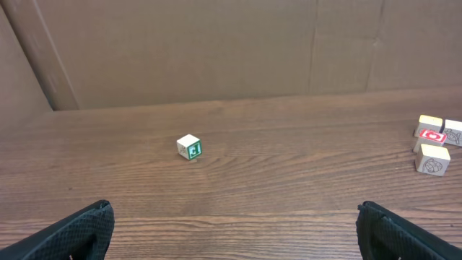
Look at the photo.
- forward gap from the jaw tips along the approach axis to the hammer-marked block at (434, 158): 8 inches
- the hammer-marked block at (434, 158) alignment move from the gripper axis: 11 inches to the right / 4 inches down
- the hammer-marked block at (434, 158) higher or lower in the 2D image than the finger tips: higher
